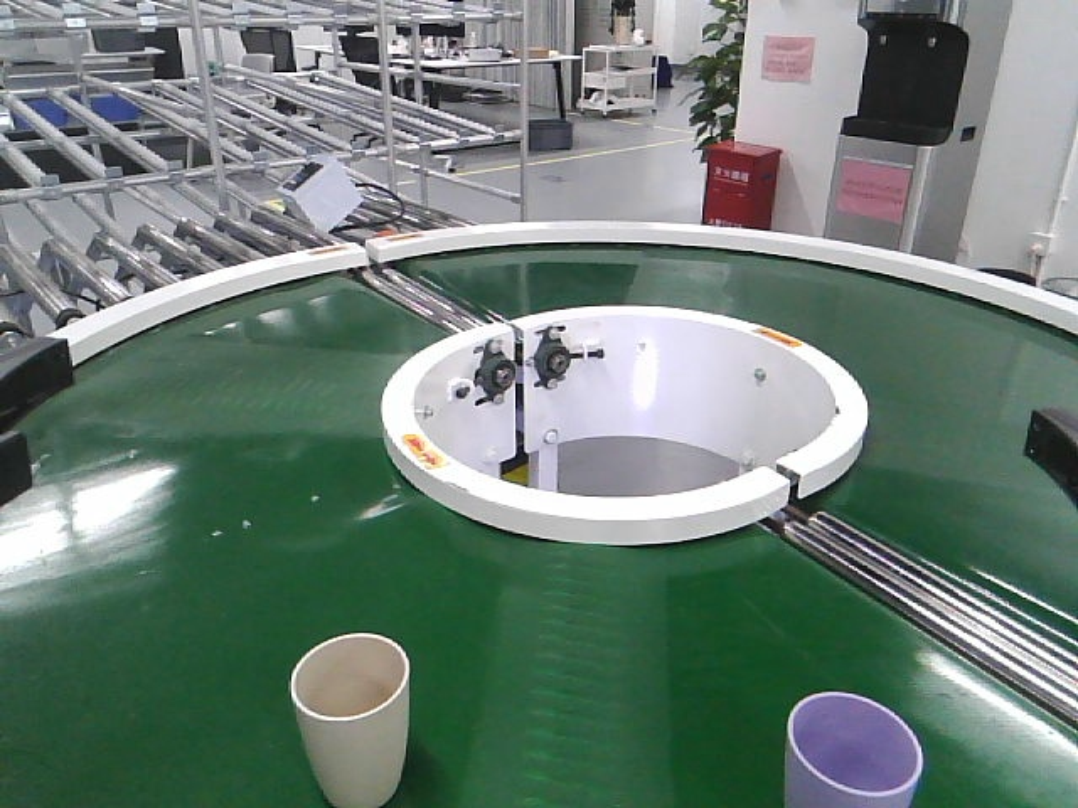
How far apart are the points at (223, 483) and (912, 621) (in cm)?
75.6
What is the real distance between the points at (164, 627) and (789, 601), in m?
0.582
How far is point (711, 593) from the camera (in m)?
0.796
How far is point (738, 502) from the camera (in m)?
0.866
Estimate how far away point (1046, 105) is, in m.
3.047
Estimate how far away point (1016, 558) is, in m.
0.845
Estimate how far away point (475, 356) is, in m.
1.253
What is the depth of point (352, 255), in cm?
167.5
